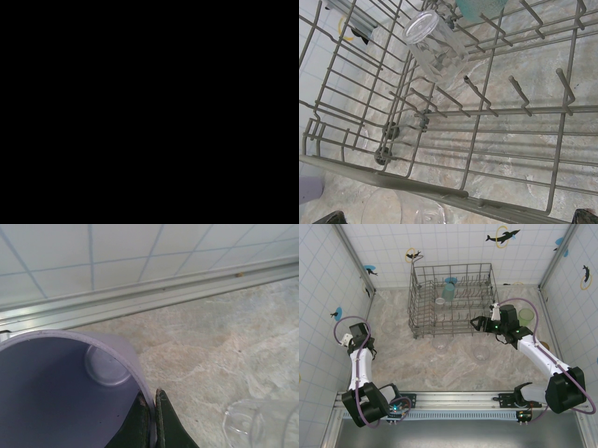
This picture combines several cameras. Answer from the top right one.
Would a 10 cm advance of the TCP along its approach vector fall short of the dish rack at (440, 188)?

nope

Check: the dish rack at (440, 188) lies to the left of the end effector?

yep

